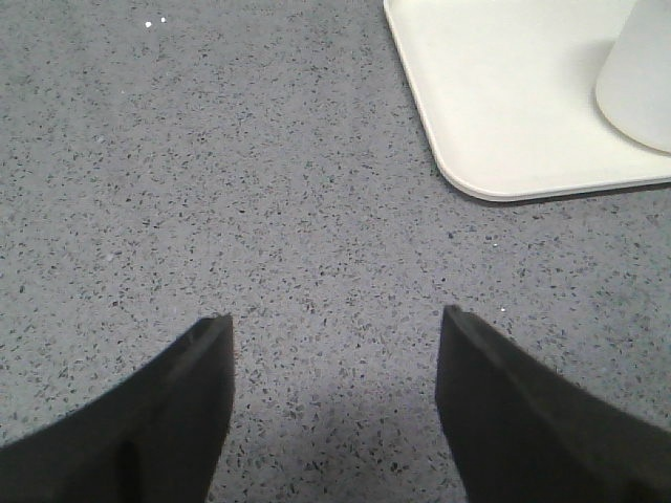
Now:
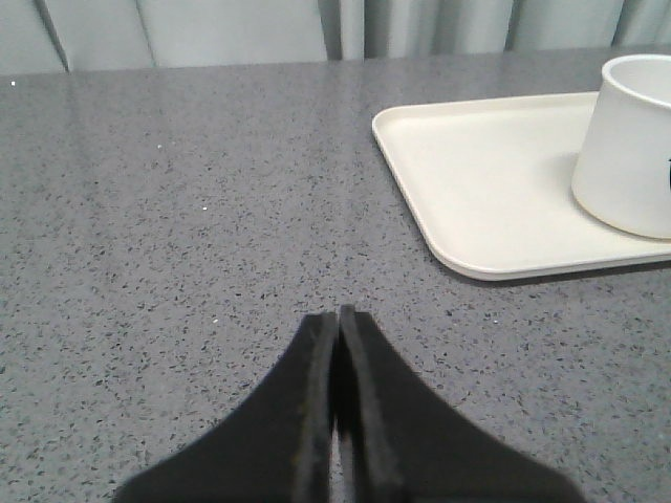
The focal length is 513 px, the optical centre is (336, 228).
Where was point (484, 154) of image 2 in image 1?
[505, 40]
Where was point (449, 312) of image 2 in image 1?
[450, 234]
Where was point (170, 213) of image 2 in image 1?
[166, 112]
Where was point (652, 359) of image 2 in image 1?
[643, 288]
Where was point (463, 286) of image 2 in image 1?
[468, 205]
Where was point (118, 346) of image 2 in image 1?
[129, 265]
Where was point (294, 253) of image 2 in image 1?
[297, 164]
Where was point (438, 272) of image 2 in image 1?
[444, 189]
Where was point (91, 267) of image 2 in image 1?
[92, 177]
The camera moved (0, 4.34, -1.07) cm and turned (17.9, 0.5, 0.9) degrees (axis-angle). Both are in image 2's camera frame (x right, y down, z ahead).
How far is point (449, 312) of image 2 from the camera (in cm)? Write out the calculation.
Same point in image 1: (450, 234)
Lens distortion: small
Without the rotation = (450, 234) rotated by (-17.9, -0.5, -0.9) degrees = (453, 398)
Shift in y = 398 - 312 = 86 px
Pixels from centre = 398 - 228 = 170 px
Depth = (focal length * move down - pixels from centre * move ahead) / shift = (513 * 4.34 - 170 * (-1.07)) / 86 = (2226.42 - (-181.9)) / 86 = 2408.32 / 86 = 28.0 cm
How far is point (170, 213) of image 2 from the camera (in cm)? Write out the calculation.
Same point in image 1: (166, 112)
Lens distortion: small
Without the rotation = (166, 112) rotated by (-17.9, -0.5, -0.9) degrees = (164, 277)
Shift in y = 277 - 213 = 64 px
Pixels from centre = 277 - 228 = 49 px
Depth = (focal length * move down - pixels from centre * move ahead) / shift = (513 * 4.34 - 49 * (-1.07)) / 64 = (2226.42 - (-52.43)) / 64 = 2278.85 / 64 = 35.6 cm
